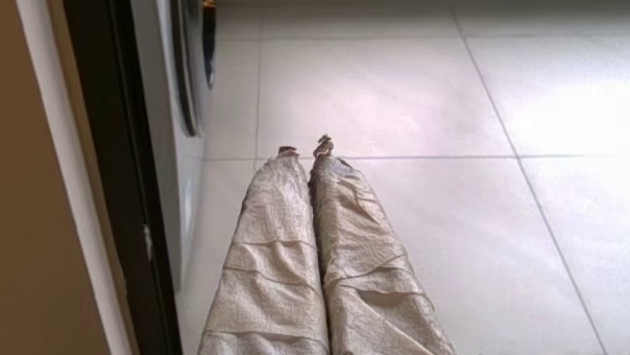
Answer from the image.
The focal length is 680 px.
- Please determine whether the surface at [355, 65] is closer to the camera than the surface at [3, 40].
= no
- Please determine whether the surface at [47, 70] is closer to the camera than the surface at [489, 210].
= yes
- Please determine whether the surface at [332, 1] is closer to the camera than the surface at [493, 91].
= no
